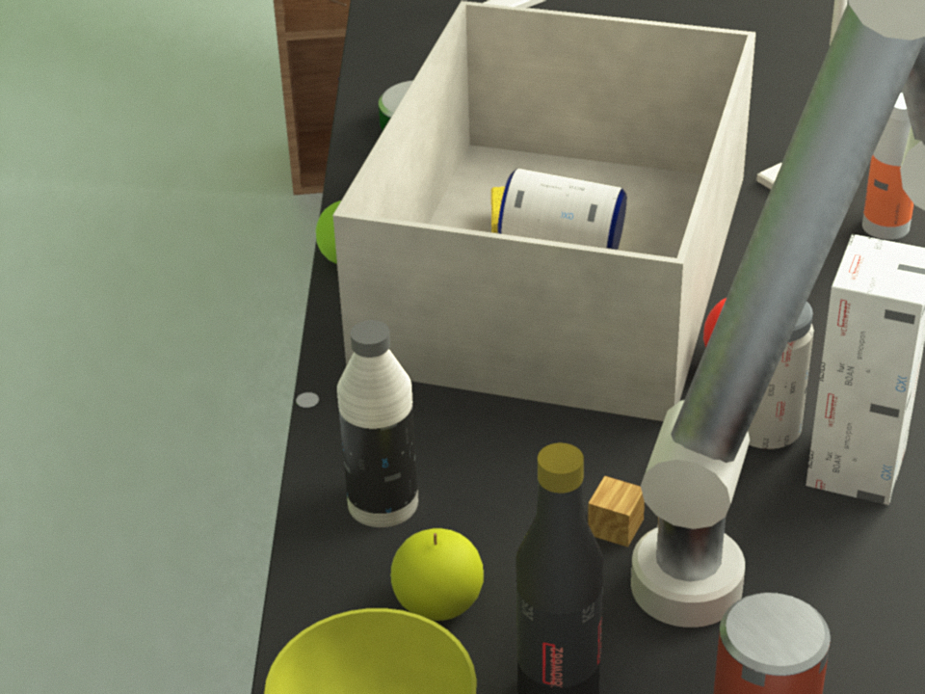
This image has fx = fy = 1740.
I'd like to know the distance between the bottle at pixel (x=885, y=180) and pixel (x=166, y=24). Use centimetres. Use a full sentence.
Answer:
From the bottle at pixel (x=885, y=180) to pixel (x=166, y=24) it is 239 cm.
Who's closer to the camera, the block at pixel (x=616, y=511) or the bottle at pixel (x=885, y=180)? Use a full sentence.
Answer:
Of the block at pixel (x=616, y=511) and the bottle at pixel (x=885, y=180), nearest the camera position is the block.
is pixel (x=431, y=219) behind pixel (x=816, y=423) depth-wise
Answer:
Yes
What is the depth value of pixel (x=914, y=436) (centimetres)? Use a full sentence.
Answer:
Pixel (x=914, y=436) sits 149 cm from the camera.
